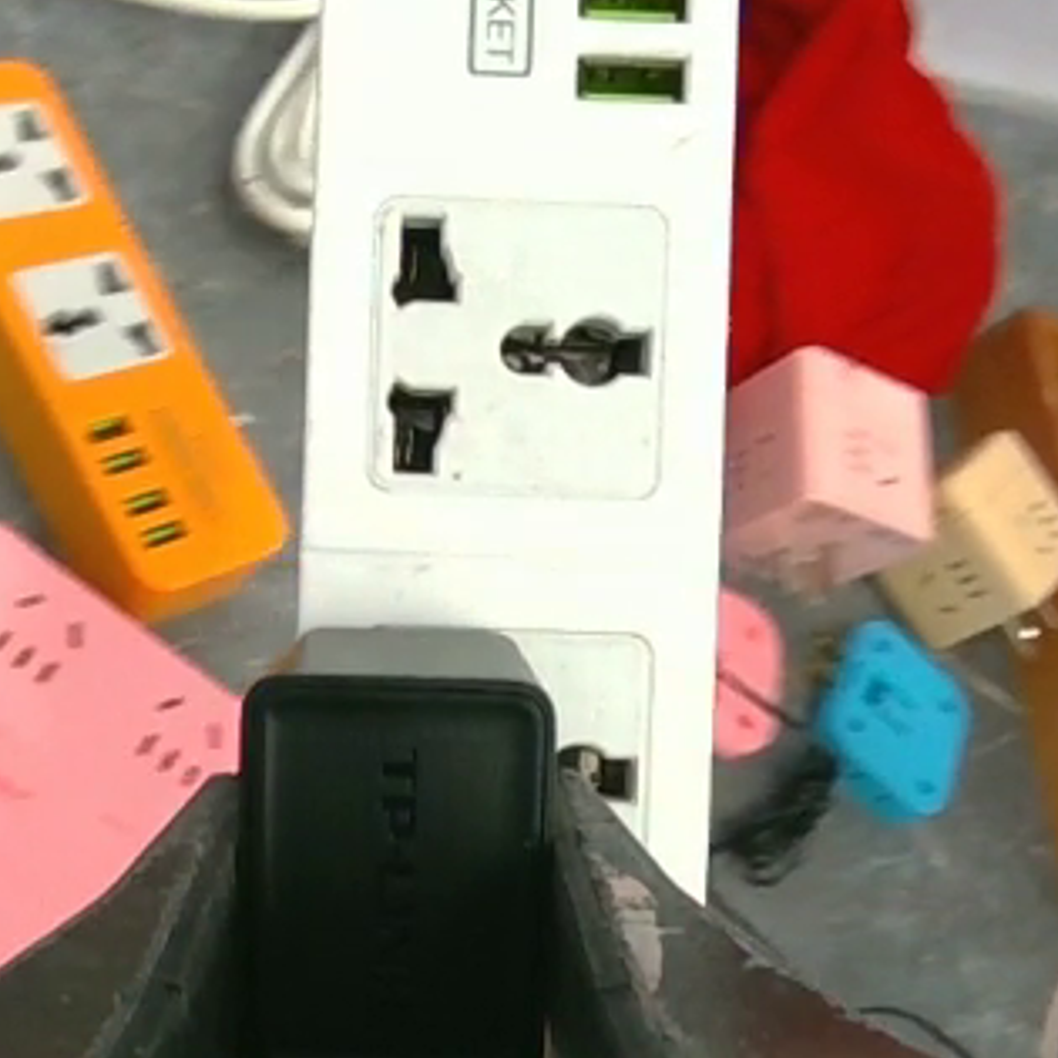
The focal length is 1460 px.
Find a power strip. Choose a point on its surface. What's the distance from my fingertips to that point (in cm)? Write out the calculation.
Where the fingertips would meet: at (393, 801), depth ≈ 14.9 cm
Power strip: at (512, 471), depth ≈ 17.1 cm
Ahead = object depth − fingertip depth = 17.1 − 14.9 = 2.2 cm
Right of the fingertips ≈ 1.4 cm
Down from the fingertips ≈ -3.6 cm
Distance = √(ahead² + right² + down²) = √(2.2² + 1.4² + (-3.6)²) = 4.4 cm
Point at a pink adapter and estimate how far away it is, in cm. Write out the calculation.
Pixel: (831, 431)
Edge pixels: (829, 350), (829, 589)
Size in pixels = 589 − 350 = 239 px
True size ≈ 8.6 cm
Distance = focal length × true size ÷ size in pixels = 1460 × 8.6 ÷ 239 = 52.5 cm
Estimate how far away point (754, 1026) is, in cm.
8.3
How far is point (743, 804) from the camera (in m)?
0.484
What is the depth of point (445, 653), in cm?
14.1
